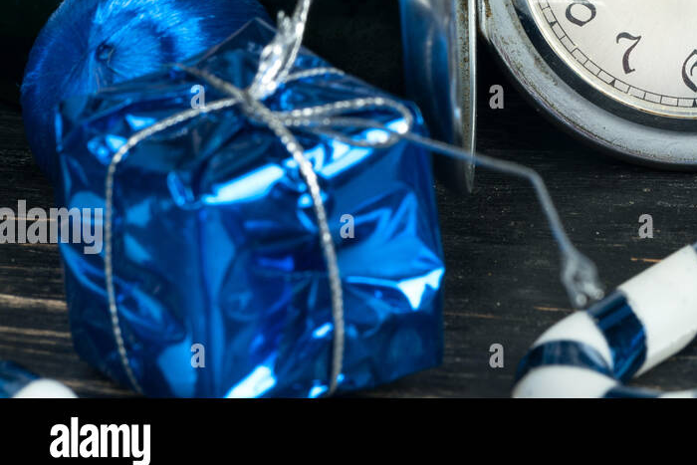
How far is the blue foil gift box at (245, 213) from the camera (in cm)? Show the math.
Edge pixels: (63, 203), (437, 206)
Real size ≈ 3.6 cm
Size in the image = √((437 - 63)² + (206 - 203)²) = 374 px
Focal length ≈ 3400 px
Distance = focal length × real size / size in the image = 3400 × 3.6 / 374 = 32.7 cm
